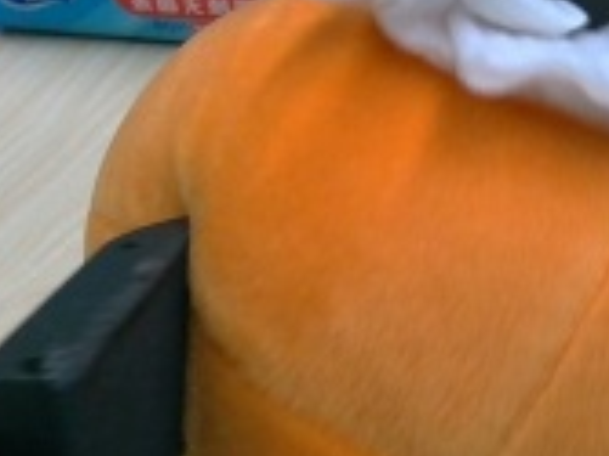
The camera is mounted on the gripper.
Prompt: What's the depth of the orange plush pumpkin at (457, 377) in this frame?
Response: 6.9 centimeters

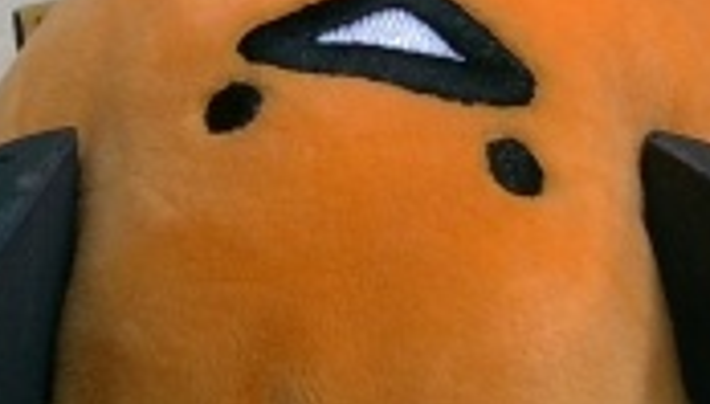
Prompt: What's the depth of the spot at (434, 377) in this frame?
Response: 7.2 centimeters

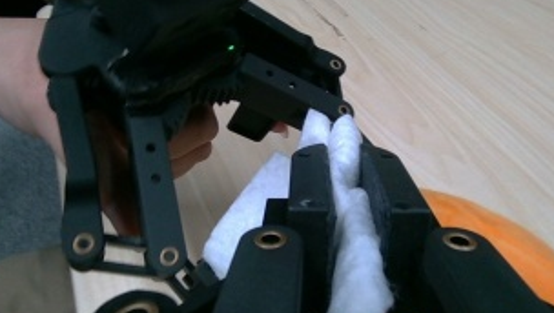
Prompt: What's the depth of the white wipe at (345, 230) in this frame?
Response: 8.7 centimeters

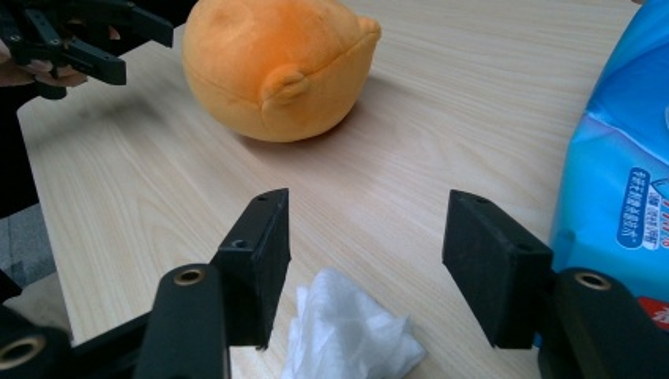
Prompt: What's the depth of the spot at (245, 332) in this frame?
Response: 7.5 centimeters

